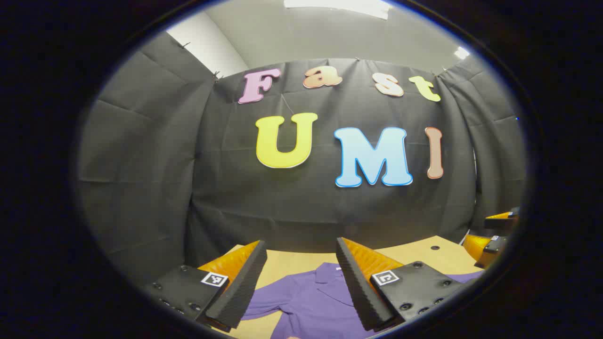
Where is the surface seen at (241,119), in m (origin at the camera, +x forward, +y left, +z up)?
(0.928, 0.413, 0.417)

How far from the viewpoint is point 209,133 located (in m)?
0.957

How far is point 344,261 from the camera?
10.4 centimetres

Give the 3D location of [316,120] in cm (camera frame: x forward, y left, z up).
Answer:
(82.9, -8.7, 34.5)

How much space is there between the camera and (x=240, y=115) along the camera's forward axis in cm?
93.8

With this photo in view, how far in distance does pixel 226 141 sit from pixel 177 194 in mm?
562

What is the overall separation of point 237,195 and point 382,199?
0.816 m

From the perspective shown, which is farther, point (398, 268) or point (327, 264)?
point (327, 264)

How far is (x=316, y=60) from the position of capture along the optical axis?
926 mm

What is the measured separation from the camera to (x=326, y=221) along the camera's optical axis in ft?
2.359

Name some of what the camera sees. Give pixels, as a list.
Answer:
- bench [424, 254]
- purple garment [311, 301]

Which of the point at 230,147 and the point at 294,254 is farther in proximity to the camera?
the point at 230,147

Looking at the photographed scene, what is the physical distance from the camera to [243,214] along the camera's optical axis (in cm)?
81.0

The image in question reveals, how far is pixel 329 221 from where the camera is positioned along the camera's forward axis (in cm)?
71.7

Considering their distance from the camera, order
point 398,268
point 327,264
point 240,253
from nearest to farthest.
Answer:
point 398,268 → point 240,253 → point 327,264

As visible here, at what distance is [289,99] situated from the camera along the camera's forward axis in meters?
0.892

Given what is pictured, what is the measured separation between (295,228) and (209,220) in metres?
0.619

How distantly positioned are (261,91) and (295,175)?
0.791 metres
